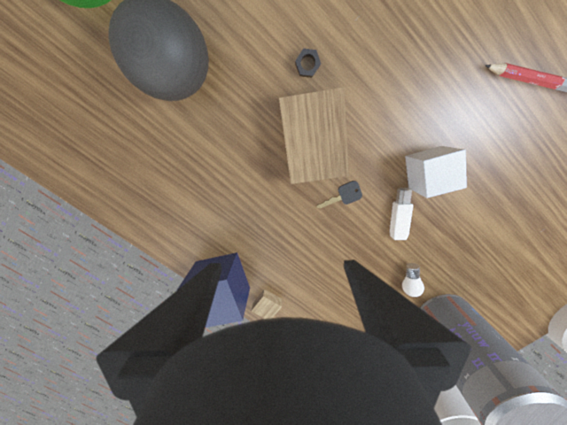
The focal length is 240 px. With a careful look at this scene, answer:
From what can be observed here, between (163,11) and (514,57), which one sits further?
(514,57)

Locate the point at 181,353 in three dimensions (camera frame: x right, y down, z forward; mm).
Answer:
(-21, 29, 48)

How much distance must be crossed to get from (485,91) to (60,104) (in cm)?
39.6

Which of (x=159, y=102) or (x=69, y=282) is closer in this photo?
(x=159, y=102)

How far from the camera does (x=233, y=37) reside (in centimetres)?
20.5

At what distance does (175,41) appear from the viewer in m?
0.16

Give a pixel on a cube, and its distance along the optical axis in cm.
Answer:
(227, 289), 23.4 cm

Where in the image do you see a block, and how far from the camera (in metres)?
(315,135), 0.205 metres

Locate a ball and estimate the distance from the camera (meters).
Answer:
(159,48), 0.154 meters

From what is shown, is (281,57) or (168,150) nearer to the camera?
(281,57)

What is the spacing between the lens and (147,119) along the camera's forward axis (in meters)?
0.23

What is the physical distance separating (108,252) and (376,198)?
1.27 metres

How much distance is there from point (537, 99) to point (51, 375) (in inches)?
89.83

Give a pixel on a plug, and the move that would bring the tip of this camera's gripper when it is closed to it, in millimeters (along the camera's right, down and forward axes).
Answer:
(401, 214), offset (123, -24, 128)

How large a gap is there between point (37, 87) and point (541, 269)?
0.57 m

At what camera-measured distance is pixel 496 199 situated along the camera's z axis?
252 mm

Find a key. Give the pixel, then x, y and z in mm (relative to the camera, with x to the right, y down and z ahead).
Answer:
[345, 194], at (65, -19, 249)

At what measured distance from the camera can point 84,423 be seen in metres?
1.58

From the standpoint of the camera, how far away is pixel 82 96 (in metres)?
0.22

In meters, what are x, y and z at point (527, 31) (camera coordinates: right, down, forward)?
(0.206, -0.153, 0.200)

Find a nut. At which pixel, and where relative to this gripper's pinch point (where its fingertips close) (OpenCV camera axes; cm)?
[311,55], offset (2.4, -16.0, 8.4)

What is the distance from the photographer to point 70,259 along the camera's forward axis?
1129mm

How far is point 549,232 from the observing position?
264 mm
